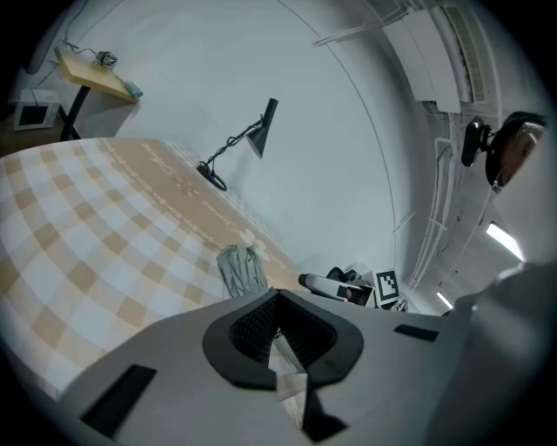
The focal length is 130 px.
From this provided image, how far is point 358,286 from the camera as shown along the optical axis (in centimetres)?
20.1

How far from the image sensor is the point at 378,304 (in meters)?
0.166

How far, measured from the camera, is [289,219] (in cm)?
118.1

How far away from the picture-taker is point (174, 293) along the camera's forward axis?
0.157 m

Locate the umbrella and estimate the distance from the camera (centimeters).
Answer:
[242,269], 25.9 centimeters

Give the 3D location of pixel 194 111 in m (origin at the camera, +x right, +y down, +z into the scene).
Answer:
(-0.553, -0.741, 0.626)

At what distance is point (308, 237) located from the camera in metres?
1.335

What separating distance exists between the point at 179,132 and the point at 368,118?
156.3 centimetres

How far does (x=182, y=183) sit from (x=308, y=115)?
3.201ft

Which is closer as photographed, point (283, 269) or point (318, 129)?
point (283, 269)

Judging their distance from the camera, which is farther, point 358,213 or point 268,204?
point 358,213

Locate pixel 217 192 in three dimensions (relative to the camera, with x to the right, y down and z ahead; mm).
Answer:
(-295, -154, 595)

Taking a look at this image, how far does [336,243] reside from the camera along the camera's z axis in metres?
1.487

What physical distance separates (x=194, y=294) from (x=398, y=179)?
82.70 inches

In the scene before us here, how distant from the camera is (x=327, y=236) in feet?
4.581

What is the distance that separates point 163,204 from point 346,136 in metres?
1.310

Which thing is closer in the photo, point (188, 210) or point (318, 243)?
point (188, 210)

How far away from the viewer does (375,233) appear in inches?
63.26
